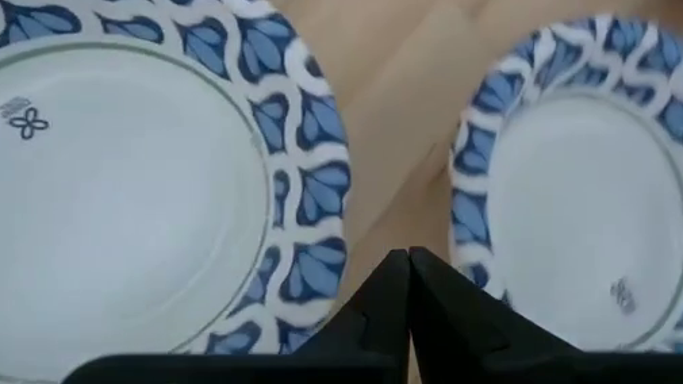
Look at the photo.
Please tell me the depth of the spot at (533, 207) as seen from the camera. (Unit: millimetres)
~208 mm.
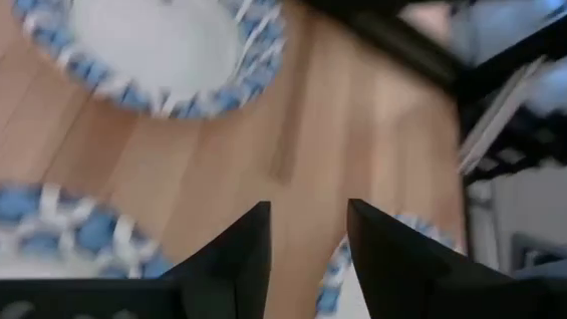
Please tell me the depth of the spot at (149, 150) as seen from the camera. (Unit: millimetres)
~227 mm.
